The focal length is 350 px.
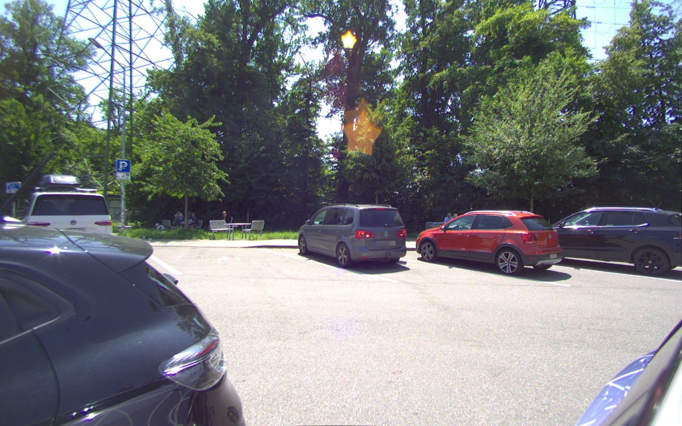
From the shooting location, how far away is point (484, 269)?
889 cm

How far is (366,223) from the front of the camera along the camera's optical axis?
920 centimetres

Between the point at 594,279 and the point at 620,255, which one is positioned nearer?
the point at 594,279

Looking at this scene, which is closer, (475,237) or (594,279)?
(594,279)

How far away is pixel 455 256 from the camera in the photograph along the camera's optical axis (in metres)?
9.58

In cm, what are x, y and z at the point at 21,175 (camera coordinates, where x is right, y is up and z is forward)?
(-2437, 252, 2725)

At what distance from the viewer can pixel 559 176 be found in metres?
17.3

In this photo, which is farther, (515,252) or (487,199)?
(487,199)

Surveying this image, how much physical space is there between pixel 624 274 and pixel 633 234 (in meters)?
1.09

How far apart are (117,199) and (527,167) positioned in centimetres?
3930

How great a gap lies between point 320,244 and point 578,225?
7193mm

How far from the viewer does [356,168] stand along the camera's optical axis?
18.2 metres

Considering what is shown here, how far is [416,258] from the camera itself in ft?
34.7

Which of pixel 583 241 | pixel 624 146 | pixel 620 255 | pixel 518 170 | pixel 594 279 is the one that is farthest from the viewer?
pixel 624 146

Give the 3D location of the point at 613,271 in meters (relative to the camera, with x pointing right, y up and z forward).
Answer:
(6.82, -1.47, 8.67)

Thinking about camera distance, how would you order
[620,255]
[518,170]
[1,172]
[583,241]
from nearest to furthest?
[620,255], [583,241], [518,170], [1,172]

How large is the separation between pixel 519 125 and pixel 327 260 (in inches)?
546

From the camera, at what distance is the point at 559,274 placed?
8.22 m

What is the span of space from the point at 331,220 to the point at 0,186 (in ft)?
99.3

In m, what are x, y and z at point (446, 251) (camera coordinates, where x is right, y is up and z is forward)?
(3.05, -1.15, 9.78)

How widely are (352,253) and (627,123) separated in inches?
893

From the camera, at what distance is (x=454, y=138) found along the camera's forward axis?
24.5 meters

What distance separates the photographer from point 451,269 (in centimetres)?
879
